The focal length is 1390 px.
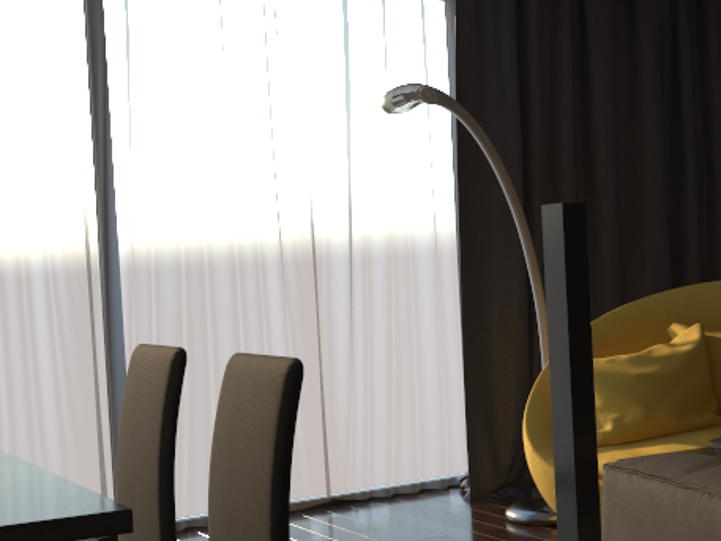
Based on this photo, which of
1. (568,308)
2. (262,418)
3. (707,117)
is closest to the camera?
(262,418)

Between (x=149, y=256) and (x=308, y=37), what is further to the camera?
(x=308, y=37)

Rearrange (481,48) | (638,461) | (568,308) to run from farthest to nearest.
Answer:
1. (481,48)
2. (568,308)
3. (638,461)

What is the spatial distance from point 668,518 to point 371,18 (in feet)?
14.1

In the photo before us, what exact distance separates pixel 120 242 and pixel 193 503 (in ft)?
3.96

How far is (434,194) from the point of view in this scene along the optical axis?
694 centimetres

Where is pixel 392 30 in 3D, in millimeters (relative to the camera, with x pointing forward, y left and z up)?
(6794, -158, 1164)

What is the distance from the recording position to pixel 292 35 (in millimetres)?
6489

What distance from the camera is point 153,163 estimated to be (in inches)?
243

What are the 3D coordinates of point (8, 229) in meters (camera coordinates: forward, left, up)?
(5.79, 1.44, 0.17)

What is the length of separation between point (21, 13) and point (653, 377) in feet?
9.68

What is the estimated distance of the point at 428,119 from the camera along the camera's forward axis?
6.83 metres

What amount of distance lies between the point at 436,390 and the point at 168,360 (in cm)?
360

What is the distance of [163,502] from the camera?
3.30 m

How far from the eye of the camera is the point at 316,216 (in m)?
6.53

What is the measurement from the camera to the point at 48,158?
5.88 meters

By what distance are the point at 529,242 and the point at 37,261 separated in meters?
2.05

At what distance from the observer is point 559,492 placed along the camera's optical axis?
139 inches

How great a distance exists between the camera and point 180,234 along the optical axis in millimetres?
6143

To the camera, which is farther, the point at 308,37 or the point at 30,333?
the point at 308,37

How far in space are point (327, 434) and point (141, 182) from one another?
1.47 m

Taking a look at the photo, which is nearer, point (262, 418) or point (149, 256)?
point (262, 418)

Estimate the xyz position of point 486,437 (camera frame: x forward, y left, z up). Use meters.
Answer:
(6.56, -0.60, -0.80)
